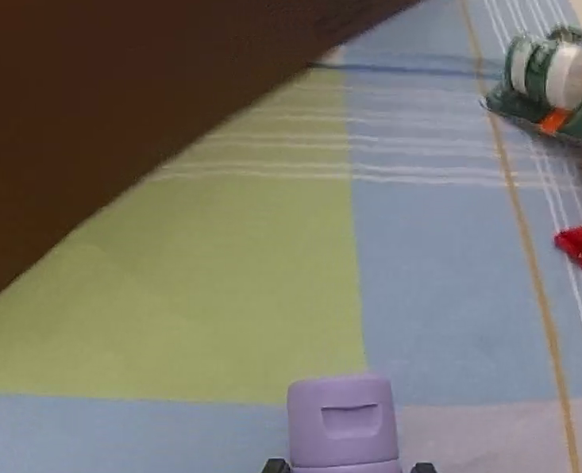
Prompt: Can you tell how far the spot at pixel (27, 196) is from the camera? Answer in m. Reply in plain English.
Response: The distance between the lens and the spot at pixel (27, 196) is 0.20 m.

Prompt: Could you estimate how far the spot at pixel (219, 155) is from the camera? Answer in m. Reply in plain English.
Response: The spot at pixel (219, 155) lies at roughly 0.26 m from the camera.

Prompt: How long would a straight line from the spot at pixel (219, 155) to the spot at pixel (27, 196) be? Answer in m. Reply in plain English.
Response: A straight line from the spot at pixel (219, 155) to the spot at pixel (27, 196) would be 0.09 m long.

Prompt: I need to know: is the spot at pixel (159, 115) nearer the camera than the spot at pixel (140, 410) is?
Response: no

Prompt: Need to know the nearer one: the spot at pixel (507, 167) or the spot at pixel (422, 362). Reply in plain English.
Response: In the comparison between the spot at pixel (507, 167) and the spot at pixel (422, 362), the closer to the camera is the spot at pixel (422, 362).

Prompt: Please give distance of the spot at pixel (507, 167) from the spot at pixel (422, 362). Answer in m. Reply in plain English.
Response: The spot at pixel (507, 167) and the spot at pixel (422, 362) are 0.11 m apart.

